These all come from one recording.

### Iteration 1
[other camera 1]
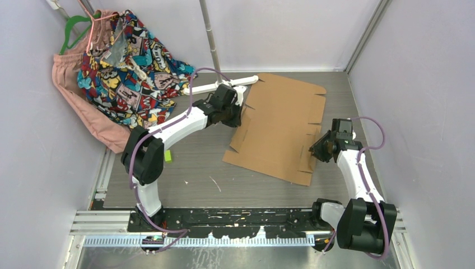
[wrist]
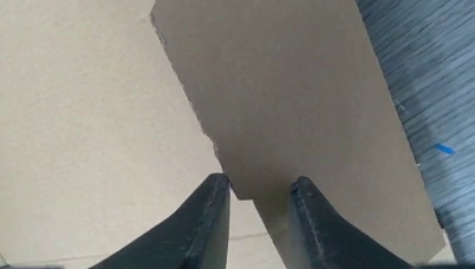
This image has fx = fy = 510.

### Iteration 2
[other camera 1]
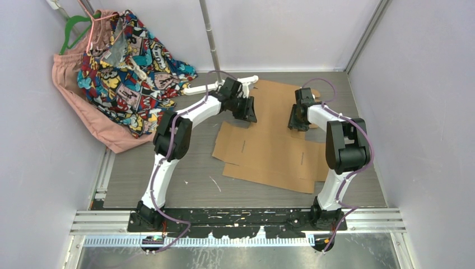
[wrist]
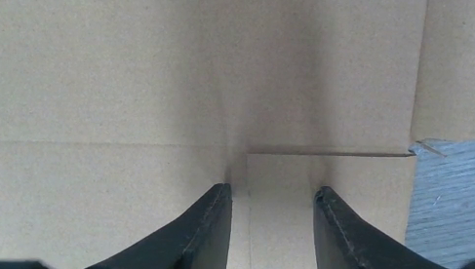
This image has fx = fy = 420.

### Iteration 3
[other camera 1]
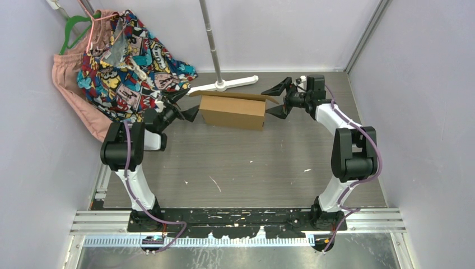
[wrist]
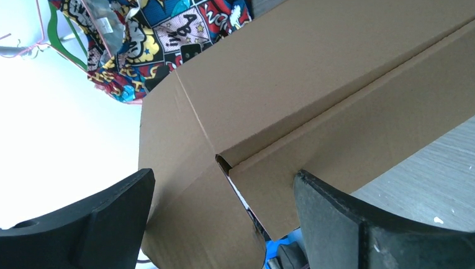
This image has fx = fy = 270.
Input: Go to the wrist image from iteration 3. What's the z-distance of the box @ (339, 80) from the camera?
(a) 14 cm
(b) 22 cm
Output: (a) 14 cm
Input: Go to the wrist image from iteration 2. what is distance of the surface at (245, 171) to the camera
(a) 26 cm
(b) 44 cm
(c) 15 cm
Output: (c) 15 cm
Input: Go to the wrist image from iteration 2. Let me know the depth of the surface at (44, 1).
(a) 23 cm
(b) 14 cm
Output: (b) 14 cm
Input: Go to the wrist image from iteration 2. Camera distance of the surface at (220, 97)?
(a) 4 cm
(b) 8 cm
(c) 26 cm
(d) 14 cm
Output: (d) 14 cm
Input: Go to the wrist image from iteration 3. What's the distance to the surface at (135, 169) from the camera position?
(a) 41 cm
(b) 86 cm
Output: (b) 86 cm
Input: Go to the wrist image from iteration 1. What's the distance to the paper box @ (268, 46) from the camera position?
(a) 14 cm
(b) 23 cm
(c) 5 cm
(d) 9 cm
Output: (a) 14 cm
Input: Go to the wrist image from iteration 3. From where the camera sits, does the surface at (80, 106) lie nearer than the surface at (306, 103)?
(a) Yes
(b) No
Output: (b) No
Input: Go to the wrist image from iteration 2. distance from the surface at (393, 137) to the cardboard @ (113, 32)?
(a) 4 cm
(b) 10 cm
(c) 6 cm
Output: (b) 10 cm
